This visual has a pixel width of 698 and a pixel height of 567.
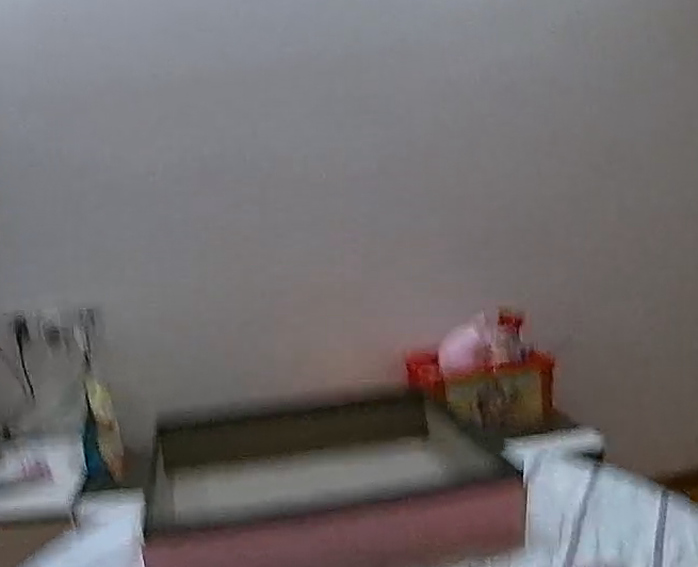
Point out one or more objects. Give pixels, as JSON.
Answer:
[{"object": "open pink-sided box", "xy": [329, 497]}]

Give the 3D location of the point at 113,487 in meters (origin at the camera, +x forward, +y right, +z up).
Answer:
(1.291, -0.502, -0.431)

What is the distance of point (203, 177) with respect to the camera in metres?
1.511

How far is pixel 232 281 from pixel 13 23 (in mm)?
857

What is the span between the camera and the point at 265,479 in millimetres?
594

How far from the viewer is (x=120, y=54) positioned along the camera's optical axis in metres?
1.441

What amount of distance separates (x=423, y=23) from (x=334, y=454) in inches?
50.67

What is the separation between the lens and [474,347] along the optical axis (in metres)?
1.518

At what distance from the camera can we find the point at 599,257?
175.8 cm

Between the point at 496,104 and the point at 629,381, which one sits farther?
the point at 629,381

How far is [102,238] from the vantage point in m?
1.474

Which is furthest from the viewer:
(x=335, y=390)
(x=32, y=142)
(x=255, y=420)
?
(x=335, y=390)

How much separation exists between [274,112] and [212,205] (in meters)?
0.268

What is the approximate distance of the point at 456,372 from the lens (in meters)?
1.478

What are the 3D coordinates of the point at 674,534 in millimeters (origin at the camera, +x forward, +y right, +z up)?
(430, 254, -177)

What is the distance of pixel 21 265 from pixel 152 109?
1.603ft

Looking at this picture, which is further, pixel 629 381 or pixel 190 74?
pixel 629 381

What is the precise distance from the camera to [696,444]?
6.277ft
